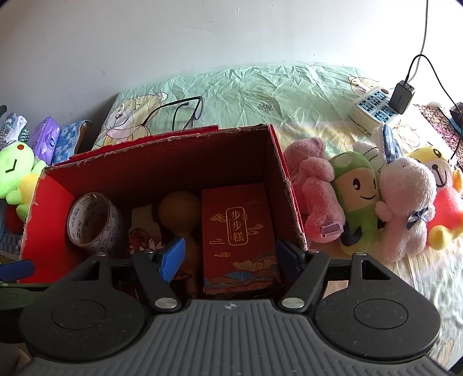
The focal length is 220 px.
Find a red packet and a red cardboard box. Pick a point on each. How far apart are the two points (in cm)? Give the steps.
Red packet: pixel (238, 239), depth: about 23.8 cm
Red cardboard box: pixel (135, 173), depth: about 24.2 cm
Offset in the image plane: about 14.4 cm
Depth offset = 24.2 - 23.8 = 0.4 cm
Straight-line distance = sqrt(offset in the image plane^2 + depth offset^2) = sqrt(14.4^2 + 0.4^2) = 14.4 cm
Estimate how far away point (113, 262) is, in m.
0.080
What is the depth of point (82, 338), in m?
0.034
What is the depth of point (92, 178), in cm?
23.8
